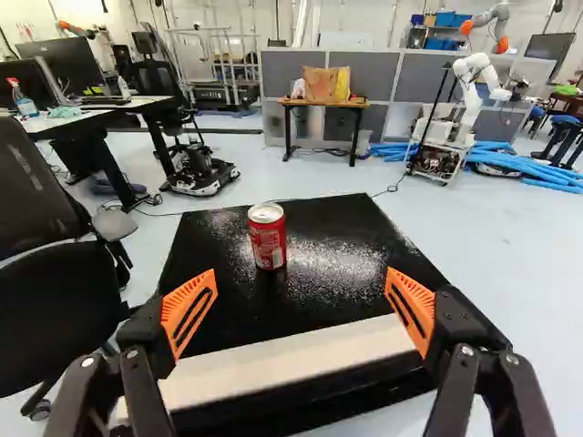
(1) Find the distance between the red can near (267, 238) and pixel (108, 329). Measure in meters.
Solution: 0.66
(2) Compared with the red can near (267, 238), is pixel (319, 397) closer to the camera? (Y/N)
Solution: Y
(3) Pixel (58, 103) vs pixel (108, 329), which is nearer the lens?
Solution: pixel (108, 329)
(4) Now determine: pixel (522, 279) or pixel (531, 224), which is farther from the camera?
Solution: pixel (531, 224)
